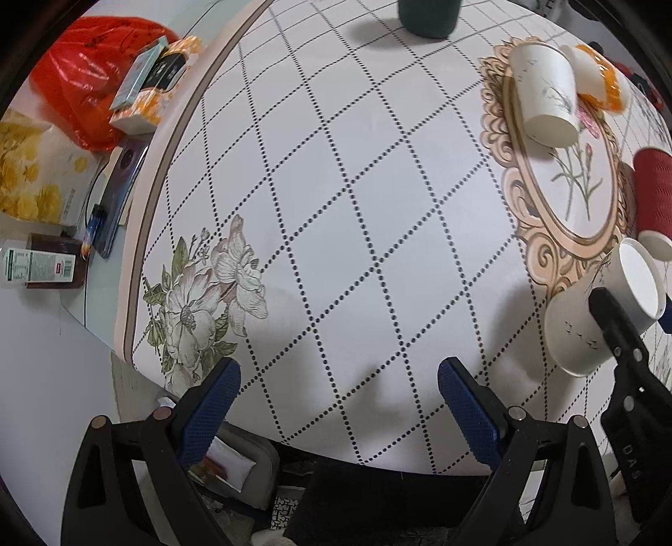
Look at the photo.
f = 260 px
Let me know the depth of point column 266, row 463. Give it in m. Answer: 0.512 metres
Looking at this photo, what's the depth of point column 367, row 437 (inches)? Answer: 7.2 inches
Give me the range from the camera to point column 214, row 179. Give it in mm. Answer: 206 millimetres
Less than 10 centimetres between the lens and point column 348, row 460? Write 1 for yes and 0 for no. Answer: 0
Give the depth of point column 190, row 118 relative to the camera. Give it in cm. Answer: 21.5 centimetres
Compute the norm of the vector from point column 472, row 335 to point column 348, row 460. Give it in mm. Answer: 145 millimetres
